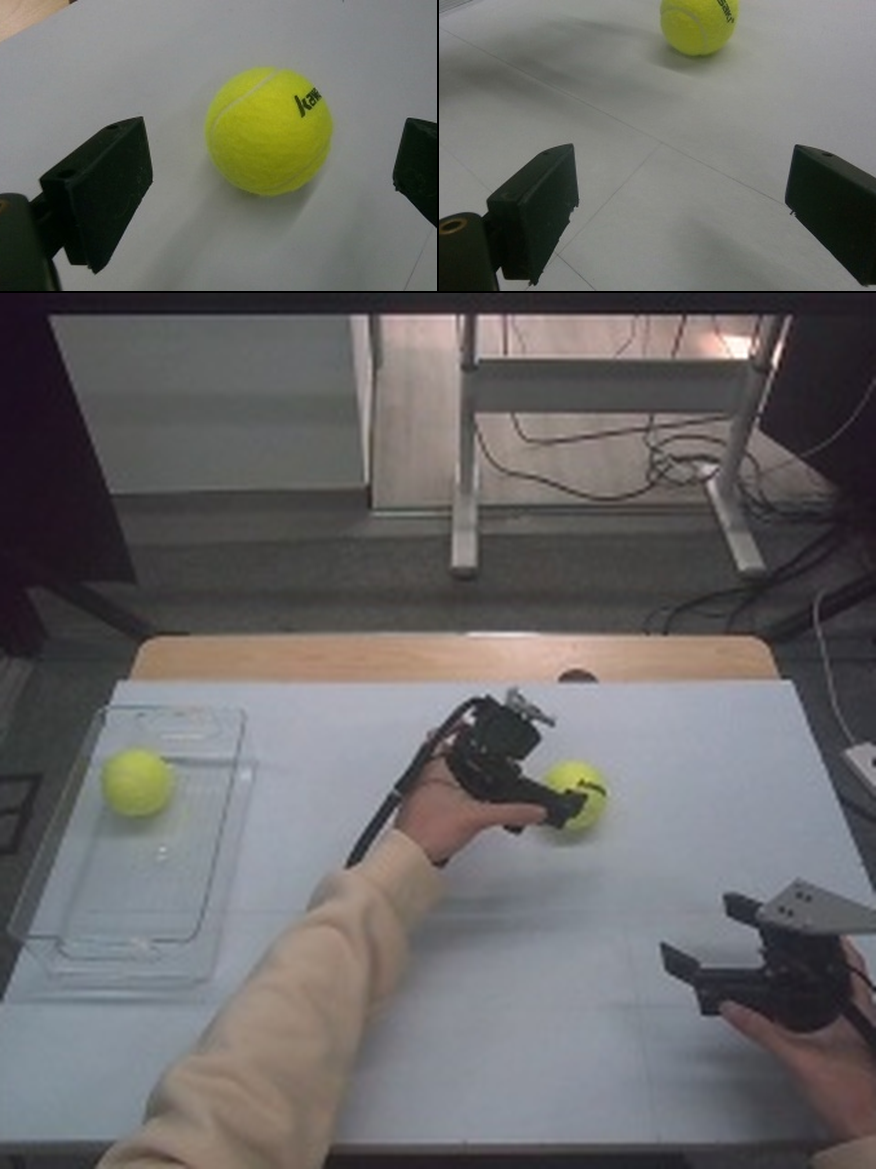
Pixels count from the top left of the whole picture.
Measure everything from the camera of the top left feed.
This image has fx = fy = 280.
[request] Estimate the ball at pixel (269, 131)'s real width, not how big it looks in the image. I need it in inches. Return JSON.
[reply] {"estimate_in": 2.4}
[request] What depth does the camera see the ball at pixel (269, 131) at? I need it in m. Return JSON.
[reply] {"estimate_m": 0.119}
